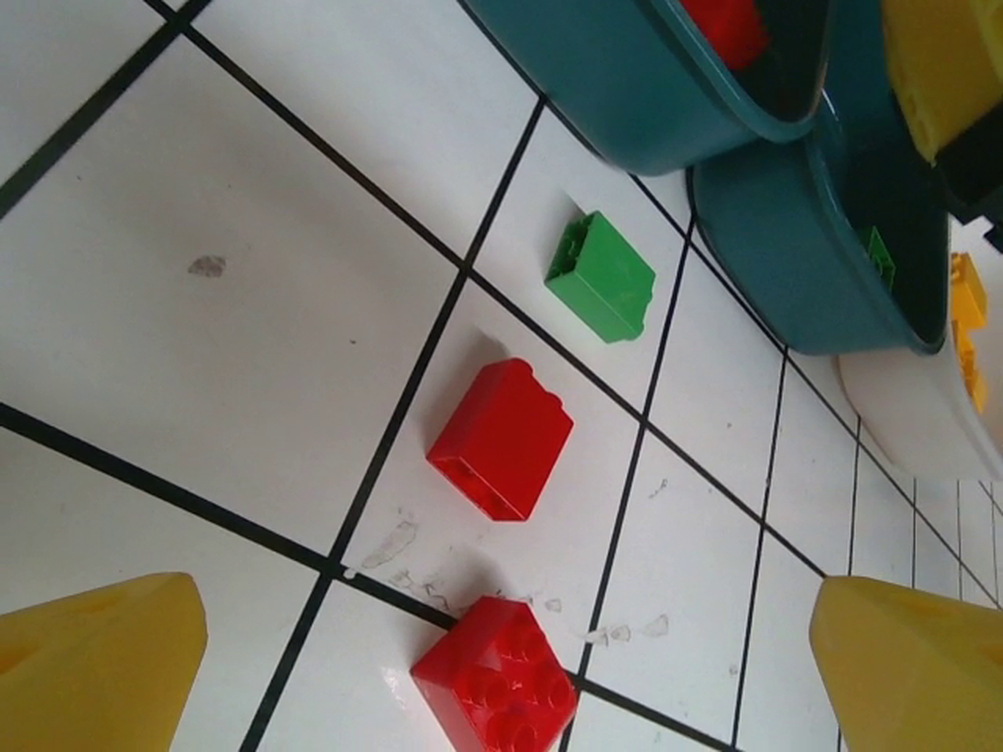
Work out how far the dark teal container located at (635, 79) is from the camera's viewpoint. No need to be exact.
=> ~8 in.
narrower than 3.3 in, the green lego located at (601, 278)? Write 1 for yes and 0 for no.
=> 1
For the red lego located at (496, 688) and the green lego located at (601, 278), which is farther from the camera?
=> The green lego.
